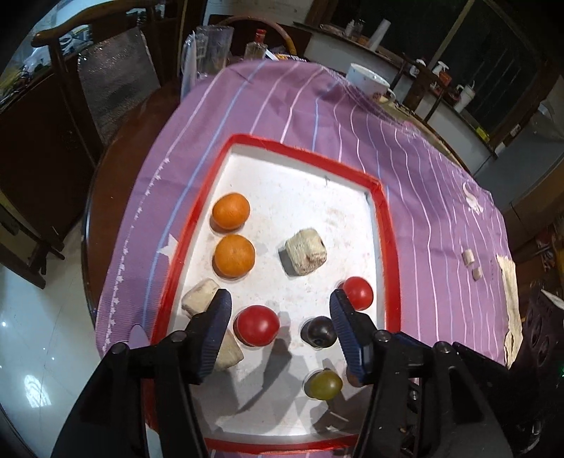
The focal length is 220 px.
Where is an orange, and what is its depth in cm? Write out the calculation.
Position in the image: (233, 256)
Edge pixels: (234, 234), (234, 277)
Size in the image = 277 - 234 = 43 px
Real size ≈ 3.4 cm
Distance from the camera = focal length × real size / size in the image = 220 × 3.4 / 43 = 17.4 cm
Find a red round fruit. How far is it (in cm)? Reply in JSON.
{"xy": [257, 325], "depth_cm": 14.6}
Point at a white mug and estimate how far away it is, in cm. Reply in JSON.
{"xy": [367, 80], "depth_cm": 33.9}
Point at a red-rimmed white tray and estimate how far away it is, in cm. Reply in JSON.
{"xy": [253, 407], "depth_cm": 13.5}
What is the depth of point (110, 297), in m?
0.16
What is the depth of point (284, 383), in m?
0.15
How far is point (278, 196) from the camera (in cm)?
23.8
